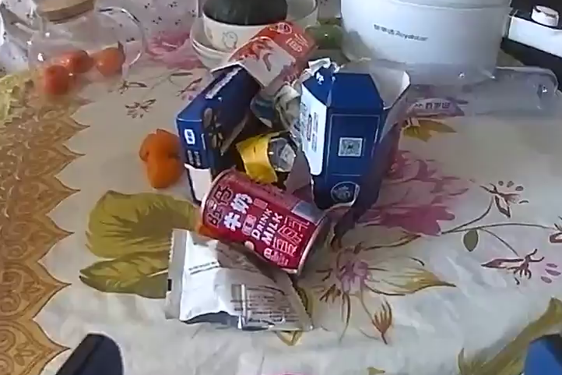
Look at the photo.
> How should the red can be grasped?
Gently around its sides, avoiding the nearby packaging.
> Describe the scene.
A pile of packaging, including blue boxes, a red can and a whitish packet, sits in the middle of a patterned cloth. Small orange fruits lie beside the pile, with more in a clear glass container at the back left. A large white container stands behind, and dark gripper tips show at the bottom corners.
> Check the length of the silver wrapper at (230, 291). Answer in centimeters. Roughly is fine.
about 9 centimeters
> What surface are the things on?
They are on a surface covered with a pale, floral-patterned cloth.
